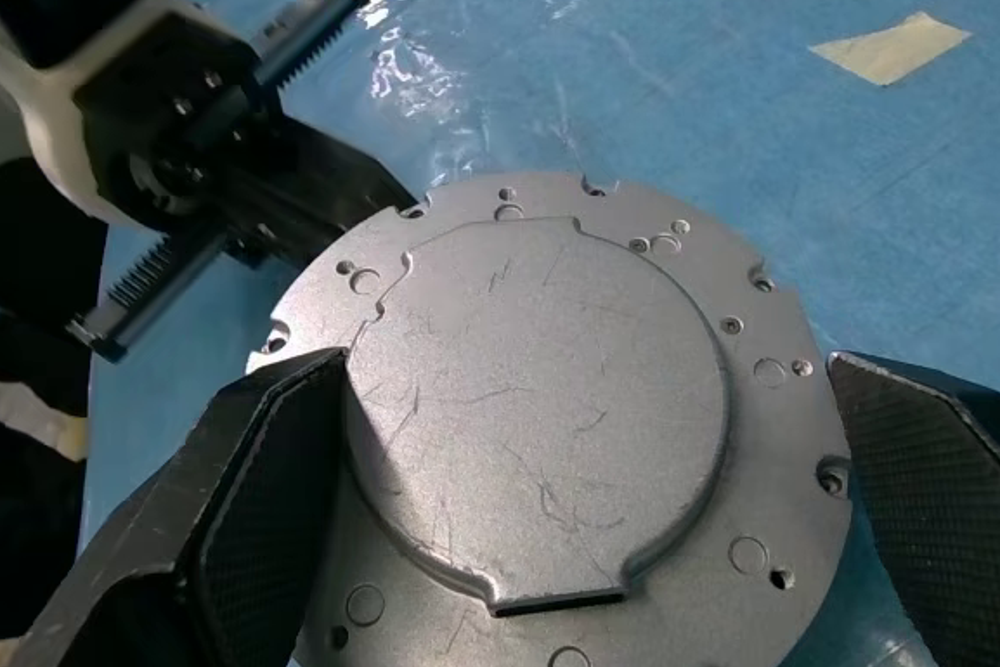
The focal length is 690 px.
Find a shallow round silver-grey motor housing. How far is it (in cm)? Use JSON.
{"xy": [590, 524], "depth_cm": 8.0}
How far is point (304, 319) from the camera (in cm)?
10.5
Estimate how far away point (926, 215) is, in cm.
14.3
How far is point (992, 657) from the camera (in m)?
0.066
